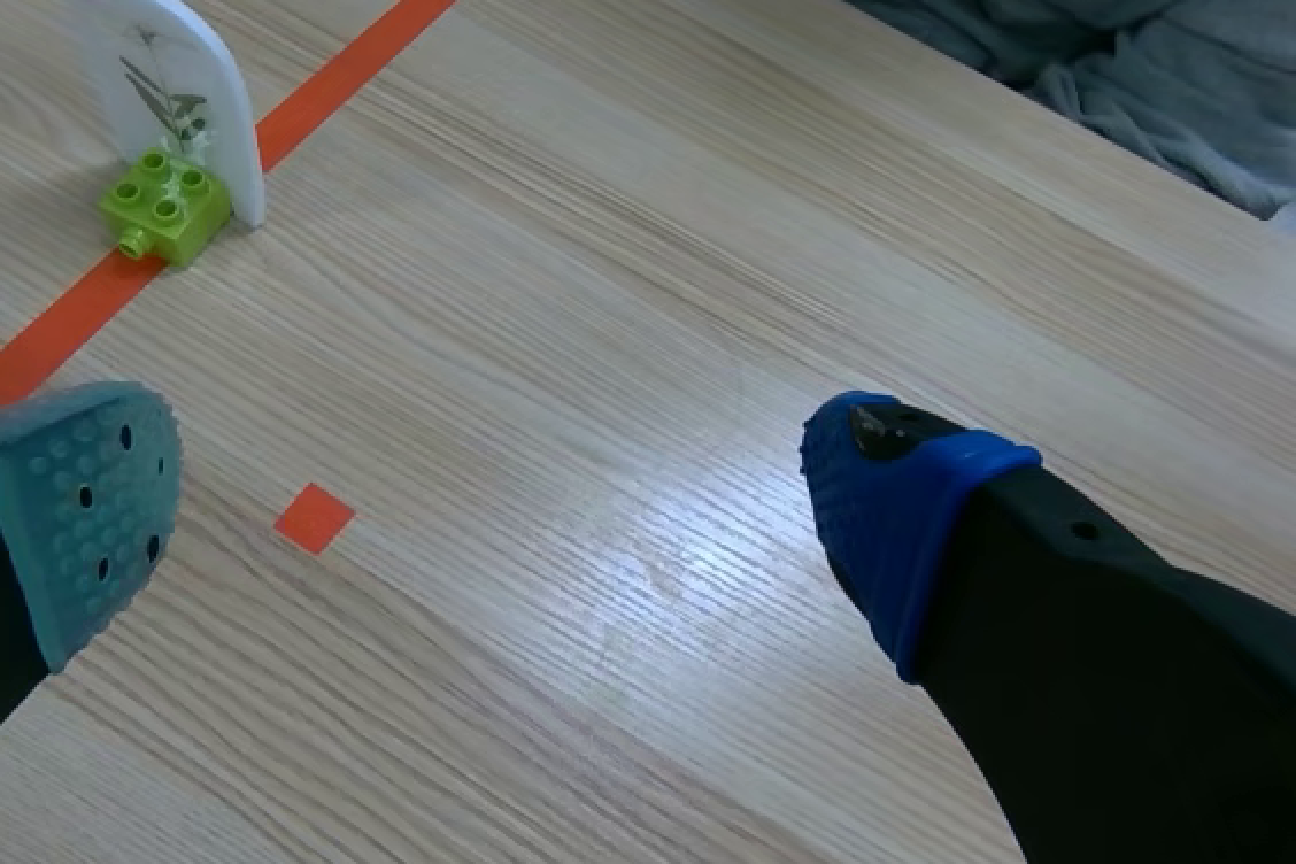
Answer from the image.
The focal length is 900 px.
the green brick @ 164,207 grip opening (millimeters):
42
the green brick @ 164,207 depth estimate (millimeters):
328
